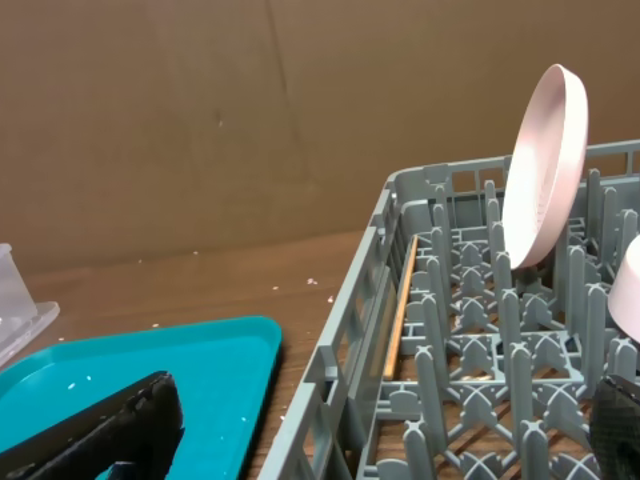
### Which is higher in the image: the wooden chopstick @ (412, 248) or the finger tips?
the wooden chopstick @ (412, 248)

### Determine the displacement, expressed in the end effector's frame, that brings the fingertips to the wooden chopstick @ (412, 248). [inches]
1.2in right, 6.1in down, 15.6in forward

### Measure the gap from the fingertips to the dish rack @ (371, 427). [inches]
8.6in

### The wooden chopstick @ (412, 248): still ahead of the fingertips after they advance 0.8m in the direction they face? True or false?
false

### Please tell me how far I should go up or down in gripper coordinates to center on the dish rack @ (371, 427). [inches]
6.5in down

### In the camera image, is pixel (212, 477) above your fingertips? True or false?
false

